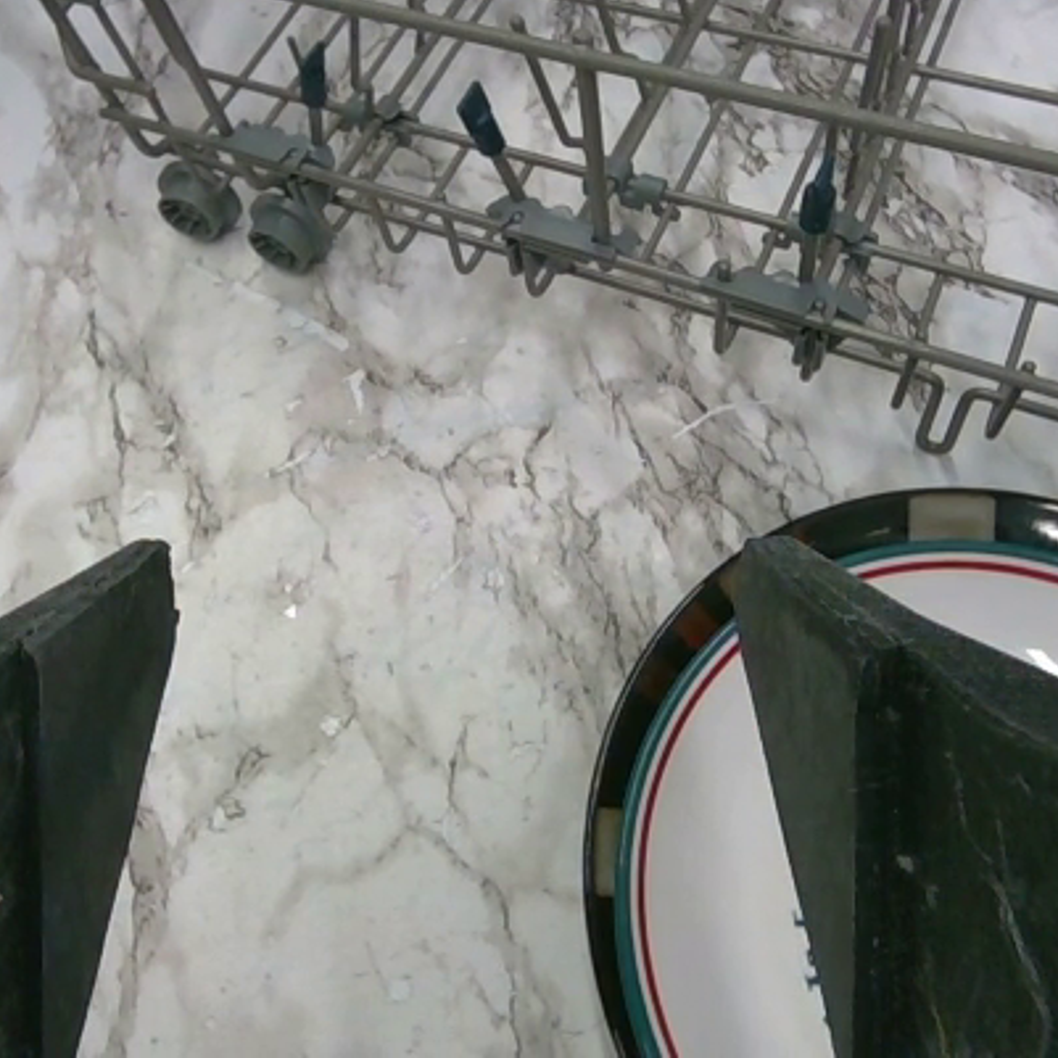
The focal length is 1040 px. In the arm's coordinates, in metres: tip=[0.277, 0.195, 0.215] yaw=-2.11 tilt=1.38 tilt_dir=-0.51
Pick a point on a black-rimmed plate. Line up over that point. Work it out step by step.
Black-rimmed plate: pixel (711, 850)
Spot straight below the gripper: (552, 795)
Gap right in the image ≈ 0.045 m
Gap up in the image ≈ -0.022 m
Image right, in the arm's axes = (cos(yaw), sin(yaw)) = (cos(-2.11), sin(-2.11)) = (-0.513, -0.858)
Image up, in the arm's axes = (-sin(yaw), cos(yaw)) = (0.858, -0.513)
Move = gap right · image right + gap up · image up = 0.045 · (-0.513, -0.858) + (-0.022) · (0.858, -0.513) = (-0.042, -0.027) m
New position = tip + move = (0.277, 0.195) + (-0.042, -0.027) = (0.235, 0.168) m
Length of the move = √((-0.042)² + (-0.027)²) = 0.050 m
Lined up before the move (within 0.02 m)? 0.050 ≥ 0.02, so no
